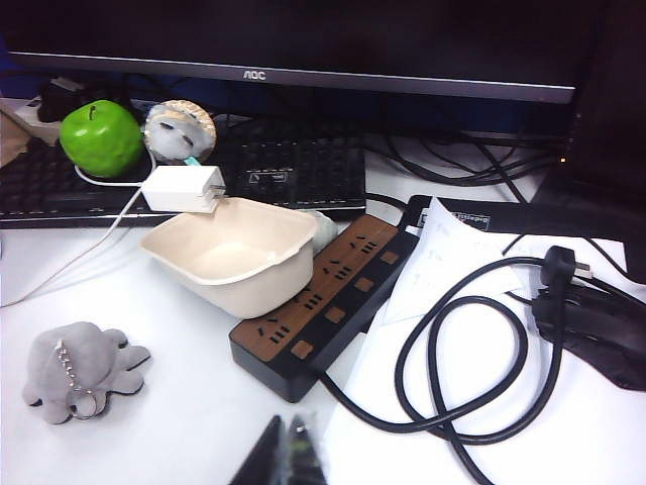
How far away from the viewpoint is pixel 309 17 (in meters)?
0.439

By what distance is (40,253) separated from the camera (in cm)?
50.0

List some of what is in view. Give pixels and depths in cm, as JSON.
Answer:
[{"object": "octopus", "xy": [82, 369], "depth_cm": 34.7}, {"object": "power strip", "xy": [323, 304], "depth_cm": 38.9}]

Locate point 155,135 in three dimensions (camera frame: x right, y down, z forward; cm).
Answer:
(-18.5, -11.2, 49.3)

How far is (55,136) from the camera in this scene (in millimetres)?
608

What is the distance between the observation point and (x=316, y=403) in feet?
1.188

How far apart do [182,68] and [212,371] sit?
32.4cm

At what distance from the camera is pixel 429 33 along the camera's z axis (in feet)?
1.392

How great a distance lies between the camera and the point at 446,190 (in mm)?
557

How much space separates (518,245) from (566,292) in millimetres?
94

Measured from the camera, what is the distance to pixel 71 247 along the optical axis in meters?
0.505

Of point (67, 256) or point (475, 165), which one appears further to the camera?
point (475, 165)

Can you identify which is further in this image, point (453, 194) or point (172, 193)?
point (453, 194)

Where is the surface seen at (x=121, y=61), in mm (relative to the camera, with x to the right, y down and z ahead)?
(-230, -200, 513)

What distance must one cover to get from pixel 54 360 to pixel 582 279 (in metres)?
0.440

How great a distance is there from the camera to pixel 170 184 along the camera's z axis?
0.465m

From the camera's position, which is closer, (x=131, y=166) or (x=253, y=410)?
(x=253, y=410)

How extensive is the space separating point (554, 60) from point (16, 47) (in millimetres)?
583
